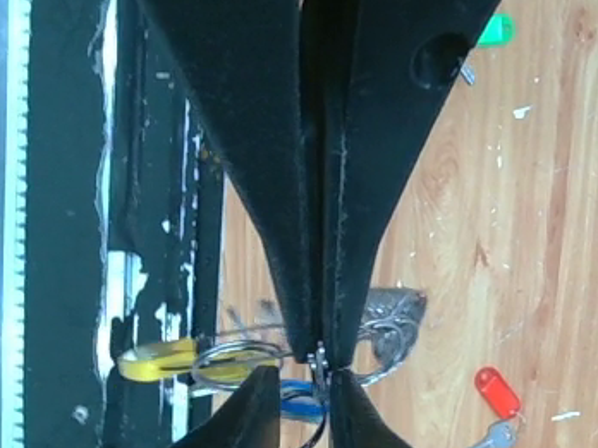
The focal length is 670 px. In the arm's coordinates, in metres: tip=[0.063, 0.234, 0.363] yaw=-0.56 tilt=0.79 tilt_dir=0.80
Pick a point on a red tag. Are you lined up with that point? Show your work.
Red tag: pixel (492, 383)
Where the gripper would land if it went straight down: (221, 276)
Error right in the image: about 0.216 m
Error up in the image: about -0.088 m
Image right, in the arm's axes = (cos(yaw), sin(yaw)) = (cos(-0.56), sin(-0.56)) = (0.847, -0.531)
Image up, in the arm's axes = (-sin(yaw), cos(yaw)) = (0.531, 0.847)
Move = error right * image right + error up * image up = 0.216 * (0.847, -0.531) + (-0.088) * (0.531, 0.847) = (0.136, -0.189) m
Goal = tip + move = (0.063, 0.234) + (0.136, -0.189) = (0.199, 0.045) m
Length of the move = sqrt(0.136^2 + (-0.189)^2) = 0.233 m
Lined up (within 0.02 m)? 0.233 >= 0.02, so no
